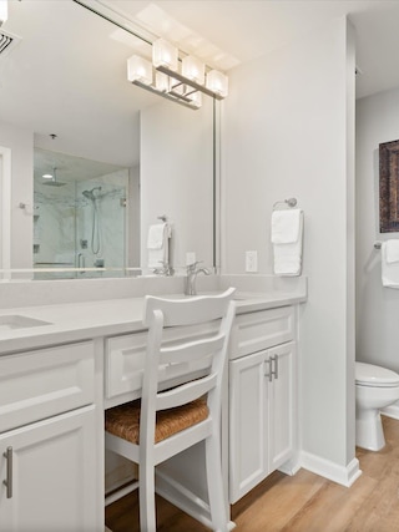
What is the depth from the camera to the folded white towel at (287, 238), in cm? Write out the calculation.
Edge pixels: (287, 208), (287, 276)
Actual size across the view ≈ 36.2 cm
Size in the image = 276 - 208 = 68 px
Focal length ≈ 370 px
Depth = focal length * actual size / size in the image = 370 * 36.2 / 68 = 197.0 cm
